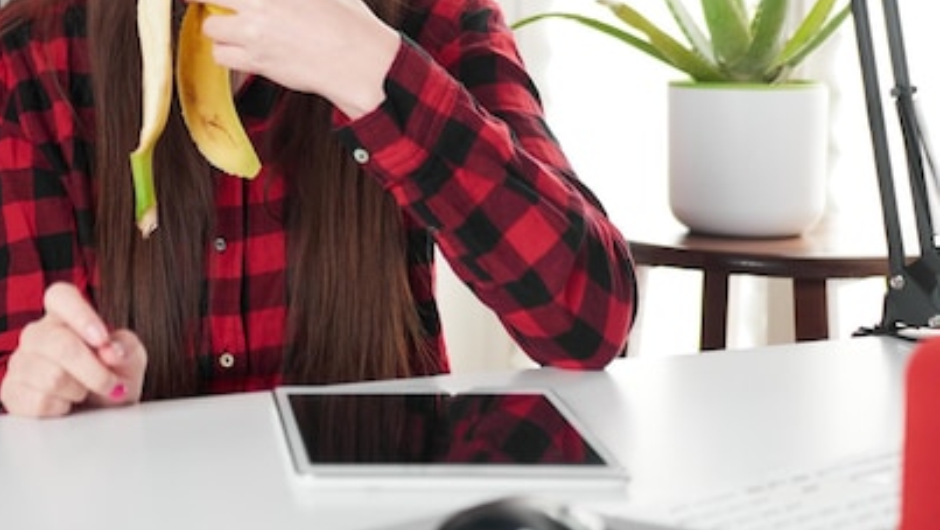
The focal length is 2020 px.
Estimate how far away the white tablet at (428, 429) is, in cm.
121.0
